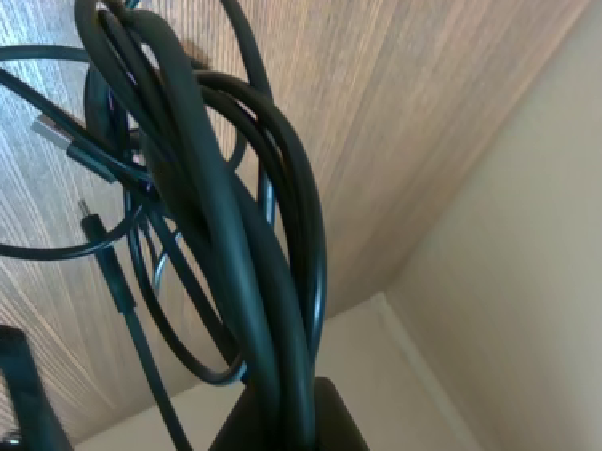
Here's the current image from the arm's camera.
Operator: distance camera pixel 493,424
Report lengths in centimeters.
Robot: ~83.7 centimeters
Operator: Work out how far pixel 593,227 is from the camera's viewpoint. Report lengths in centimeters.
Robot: ~53.8 centimeters
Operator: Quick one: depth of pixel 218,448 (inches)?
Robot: ~2.6 inches
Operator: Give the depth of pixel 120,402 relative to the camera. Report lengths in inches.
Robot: ~28.0 inches
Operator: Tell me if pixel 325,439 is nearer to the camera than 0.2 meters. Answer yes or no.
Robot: Yes
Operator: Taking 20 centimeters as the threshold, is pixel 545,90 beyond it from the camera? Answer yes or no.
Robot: Yes
